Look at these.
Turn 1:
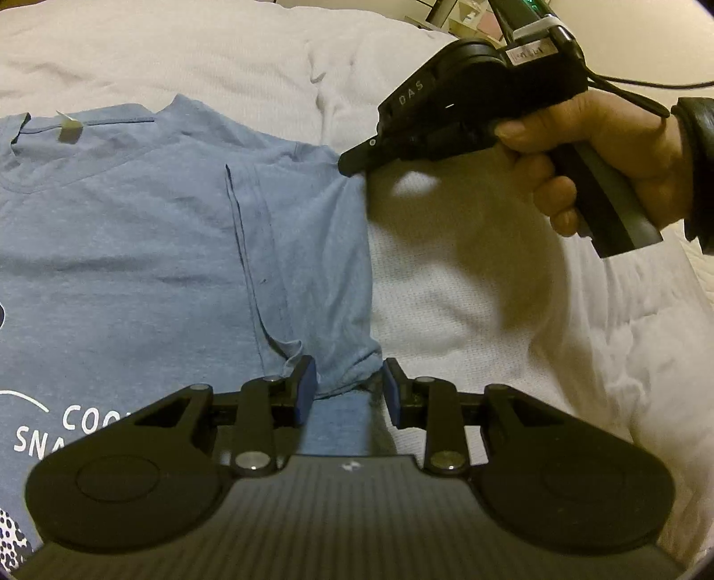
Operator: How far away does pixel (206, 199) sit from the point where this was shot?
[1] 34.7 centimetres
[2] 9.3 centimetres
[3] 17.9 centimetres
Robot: [3]
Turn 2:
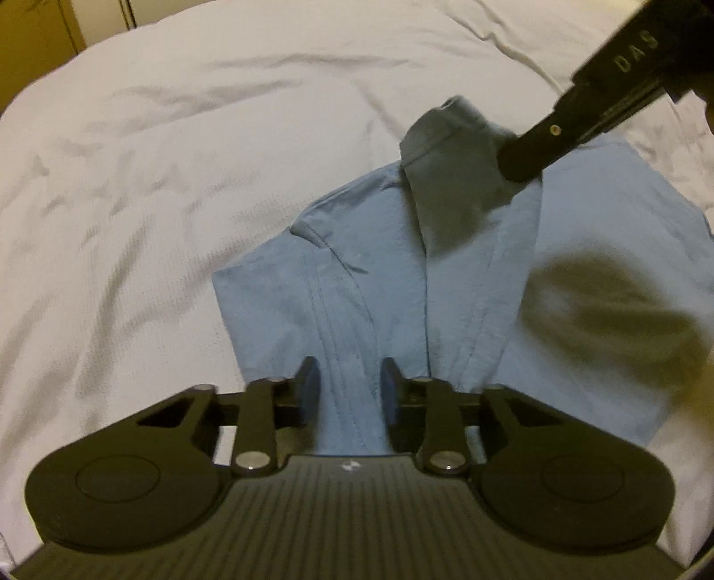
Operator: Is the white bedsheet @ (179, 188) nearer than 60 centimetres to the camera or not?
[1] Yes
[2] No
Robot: [1]
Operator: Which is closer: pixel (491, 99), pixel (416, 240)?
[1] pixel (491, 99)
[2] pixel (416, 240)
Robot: [2]
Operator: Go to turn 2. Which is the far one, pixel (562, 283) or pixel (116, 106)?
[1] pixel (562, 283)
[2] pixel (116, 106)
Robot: [2]
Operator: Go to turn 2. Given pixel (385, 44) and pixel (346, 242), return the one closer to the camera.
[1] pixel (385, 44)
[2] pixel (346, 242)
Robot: [2]
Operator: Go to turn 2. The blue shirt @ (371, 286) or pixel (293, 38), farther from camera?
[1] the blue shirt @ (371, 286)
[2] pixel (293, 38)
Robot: [2]
